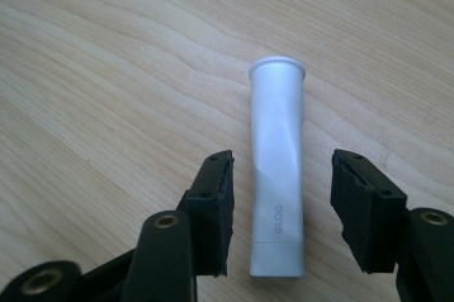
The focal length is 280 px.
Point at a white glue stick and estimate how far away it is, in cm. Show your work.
Pixel: (277, 171)
Opposite edges: (277, 56), (277, 275)
Apparent size = 275 − 56 = 219 px
Actual size ≈ 8.9 cm
Distance = focal length × actual size / apparent size = 280 × 8.9 / 219 = 11.4 cm
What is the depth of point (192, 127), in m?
0.136
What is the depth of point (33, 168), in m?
0.128
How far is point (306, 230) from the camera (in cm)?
12.3
